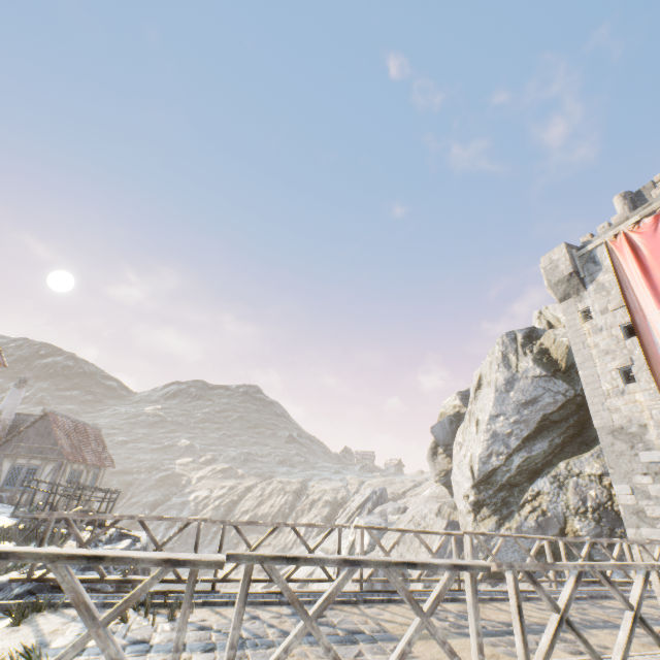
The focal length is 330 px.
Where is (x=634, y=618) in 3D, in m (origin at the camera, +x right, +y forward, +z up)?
(3.85, 4.17, -3.64)

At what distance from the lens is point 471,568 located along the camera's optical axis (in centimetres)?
375

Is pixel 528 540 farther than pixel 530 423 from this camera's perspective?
No

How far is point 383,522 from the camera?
30891 millimetres

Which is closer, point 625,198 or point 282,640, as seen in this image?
point 282,640

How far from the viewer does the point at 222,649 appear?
4.14 meters

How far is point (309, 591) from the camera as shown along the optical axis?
670cm

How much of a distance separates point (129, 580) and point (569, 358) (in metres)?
21.3

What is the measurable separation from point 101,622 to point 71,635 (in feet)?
8.77

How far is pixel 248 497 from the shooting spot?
54.7 metres

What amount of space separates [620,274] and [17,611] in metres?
21.3

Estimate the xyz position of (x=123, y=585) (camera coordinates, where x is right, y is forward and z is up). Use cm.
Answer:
(-513, 818, -633)

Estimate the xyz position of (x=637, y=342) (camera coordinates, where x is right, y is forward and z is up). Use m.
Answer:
(12.91, 13.84, -0.54)

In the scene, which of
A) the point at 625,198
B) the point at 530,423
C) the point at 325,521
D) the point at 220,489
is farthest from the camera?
the point at 220,489

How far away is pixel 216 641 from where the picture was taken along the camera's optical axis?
4.33 metres

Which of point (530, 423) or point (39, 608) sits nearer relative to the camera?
point (39, 608)

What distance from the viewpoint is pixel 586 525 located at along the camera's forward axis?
1518cm

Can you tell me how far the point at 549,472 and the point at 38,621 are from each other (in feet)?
65.5

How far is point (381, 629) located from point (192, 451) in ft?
273

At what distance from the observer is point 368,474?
7681 cm

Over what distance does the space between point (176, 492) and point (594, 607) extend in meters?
61.5

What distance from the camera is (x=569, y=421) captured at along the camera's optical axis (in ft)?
57.5

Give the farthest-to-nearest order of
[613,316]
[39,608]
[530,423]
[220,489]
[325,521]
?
1. [220,489]
2. [325,521]
3. [530,423]
4. [613,316]
5. [39,608]
